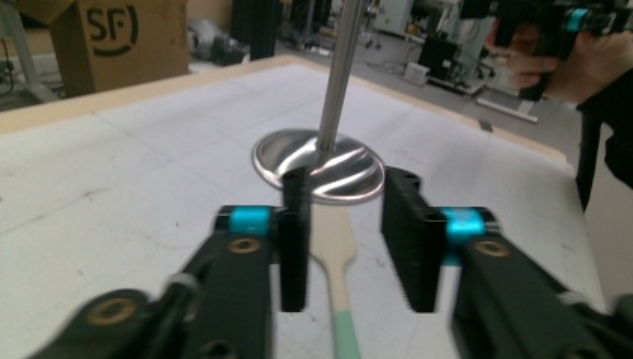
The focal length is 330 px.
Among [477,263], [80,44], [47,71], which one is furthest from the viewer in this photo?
[47,71]

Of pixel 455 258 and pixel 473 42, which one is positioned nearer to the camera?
pixel 455 258

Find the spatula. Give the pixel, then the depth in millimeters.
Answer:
(333, 255), 248 millimeters

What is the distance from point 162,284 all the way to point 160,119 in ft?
0.761

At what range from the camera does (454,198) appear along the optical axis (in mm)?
347

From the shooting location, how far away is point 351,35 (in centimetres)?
28.3

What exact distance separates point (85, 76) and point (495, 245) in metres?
1.831

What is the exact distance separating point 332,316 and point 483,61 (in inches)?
169.12

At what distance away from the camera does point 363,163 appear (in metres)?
0.364

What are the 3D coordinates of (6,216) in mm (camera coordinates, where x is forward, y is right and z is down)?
(223, -212, 25)

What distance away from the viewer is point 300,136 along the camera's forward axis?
39.2 centimetres

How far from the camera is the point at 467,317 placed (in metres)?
0.068

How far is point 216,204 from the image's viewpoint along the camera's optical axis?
10.72 inches

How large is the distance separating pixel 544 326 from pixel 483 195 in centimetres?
35.1

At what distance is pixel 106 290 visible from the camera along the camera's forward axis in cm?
19.2

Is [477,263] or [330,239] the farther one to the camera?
[330,239]

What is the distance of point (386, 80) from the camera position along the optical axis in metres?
3.106

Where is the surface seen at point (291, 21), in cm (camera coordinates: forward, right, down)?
(398.6, -30.5, -192.6)
